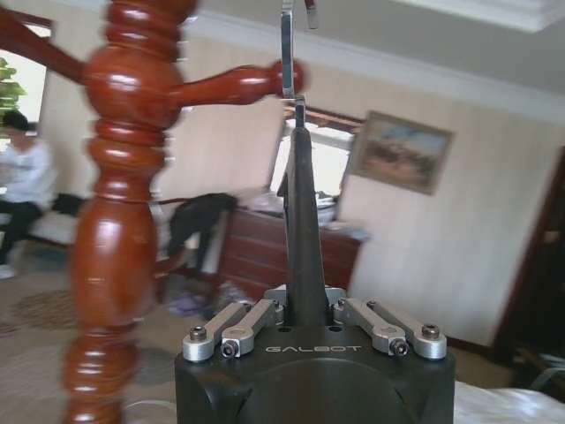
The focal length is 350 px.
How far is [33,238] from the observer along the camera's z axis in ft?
9.299

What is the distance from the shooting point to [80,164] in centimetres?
349.5

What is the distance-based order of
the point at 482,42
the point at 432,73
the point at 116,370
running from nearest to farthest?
the point at 116,370 → the point at 482,42 → the point at 432,73

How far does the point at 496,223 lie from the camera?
329.1 cm

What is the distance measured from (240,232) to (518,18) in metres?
2.436

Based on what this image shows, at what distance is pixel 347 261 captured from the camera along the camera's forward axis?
2.939m

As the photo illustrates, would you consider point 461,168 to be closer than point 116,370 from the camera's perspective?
No

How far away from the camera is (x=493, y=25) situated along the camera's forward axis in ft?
7.253

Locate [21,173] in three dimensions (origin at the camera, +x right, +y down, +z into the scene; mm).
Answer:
(-2095, -346, 2756)

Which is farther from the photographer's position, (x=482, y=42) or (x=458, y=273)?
(x=458, y=273)

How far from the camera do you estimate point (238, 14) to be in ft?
10.012

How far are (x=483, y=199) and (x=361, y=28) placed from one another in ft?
6.270

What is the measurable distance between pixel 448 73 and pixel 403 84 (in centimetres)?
39.4

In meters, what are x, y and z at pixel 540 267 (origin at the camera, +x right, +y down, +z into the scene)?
(2.357, 0.462, 3.166)

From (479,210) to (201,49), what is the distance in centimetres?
304.6

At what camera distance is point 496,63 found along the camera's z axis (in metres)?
2.740

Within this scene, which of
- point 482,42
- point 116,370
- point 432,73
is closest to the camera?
point 116,370

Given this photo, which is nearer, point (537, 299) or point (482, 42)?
point (482, 42)

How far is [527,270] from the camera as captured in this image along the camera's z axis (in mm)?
3199

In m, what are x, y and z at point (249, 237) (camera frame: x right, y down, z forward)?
(-0.296, 0.174, 2.990)

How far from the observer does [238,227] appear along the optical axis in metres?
2.999

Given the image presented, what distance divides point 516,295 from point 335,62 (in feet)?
9.044

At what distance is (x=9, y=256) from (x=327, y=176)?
270.7 cm
